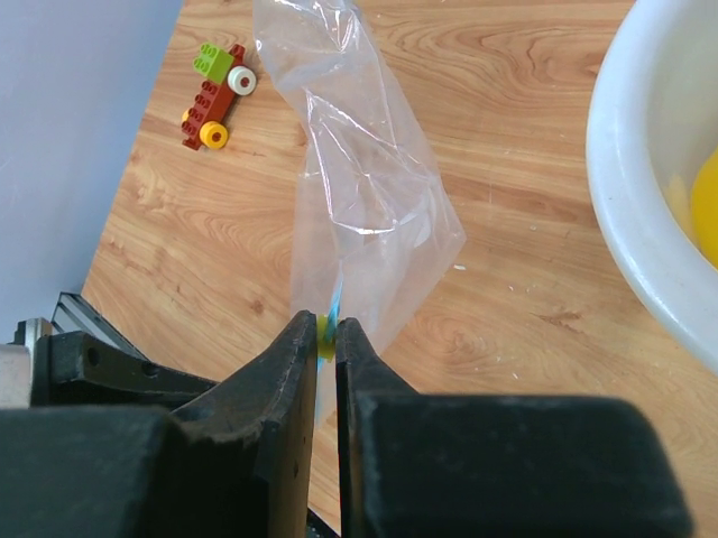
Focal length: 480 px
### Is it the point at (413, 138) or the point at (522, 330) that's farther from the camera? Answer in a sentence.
Of the pair the point at (413, 138) and the point at (522, 330), the one farther out is the point at (522, 330).

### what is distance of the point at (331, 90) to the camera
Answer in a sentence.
The z-distance from the camera to the point at (331, 90) is 221 mm.

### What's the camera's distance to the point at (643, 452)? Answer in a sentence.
From the viewpoint of this photo, the point at (643, 452) is 33 mm away.

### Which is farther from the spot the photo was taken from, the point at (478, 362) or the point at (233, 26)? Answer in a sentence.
In this photo, of the point at (478, 362) and the point at (233, 26), the more distant one is the point at (233, 26).

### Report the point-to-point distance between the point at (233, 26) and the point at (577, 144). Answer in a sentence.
The distance separating the point at (233, 26) and the point at (577, 144) is roughly 428 mm.

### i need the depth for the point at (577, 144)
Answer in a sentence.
The distance from the camera to the point at (577, 144) is 298 mm.

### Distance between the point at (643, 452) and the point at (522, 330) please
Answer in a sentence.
A string stretched from the point at (643, 452) to the point at (522, 330) would measure 278 mm.

